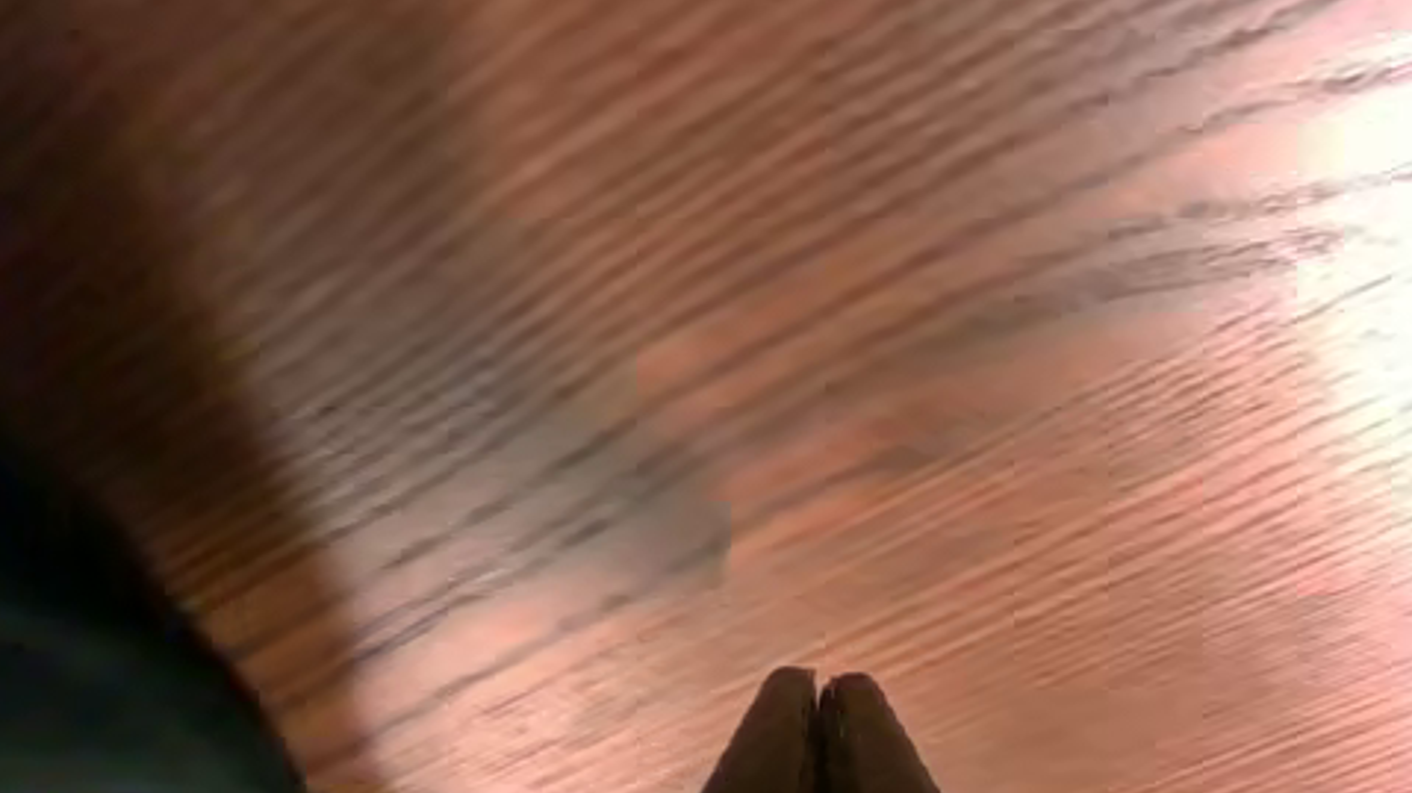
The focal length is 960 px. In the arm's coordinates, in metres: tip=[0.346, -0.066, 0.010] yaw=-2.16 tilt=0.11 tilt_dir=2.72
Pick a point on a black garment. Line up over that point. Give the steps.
Black garment: pixel (89, 770)
Spot straight below the gripper: (813, 580)
Error right in the image ≈ -0.086 m
Error up in the image ≈ -0.021 m
Image right, in the arm's axes = (cos(yaw), sin(yaw)) = (cos(-2.16), sin(-2.16)) = (-0.556, -0.831)
Image up, in the arm's axes = (-sin(yaw), cos(yaw)) = (0.831, -0.556)
Move = error right × image right + error up × image up = -0.086 × (-0.556, -0.831) + (-0.021) × (0.831, -0.556) = (0.030, 0.083) m
New position = tip + move = (0.346, -0.066) + (0.030, 0.083) = (0.376, 0.017) m
Distance to move = √(0.030² + 0.083²) = 0.088 m
Lined up already (within 0.02 m)? 0.088 ≥ 0.02, so no
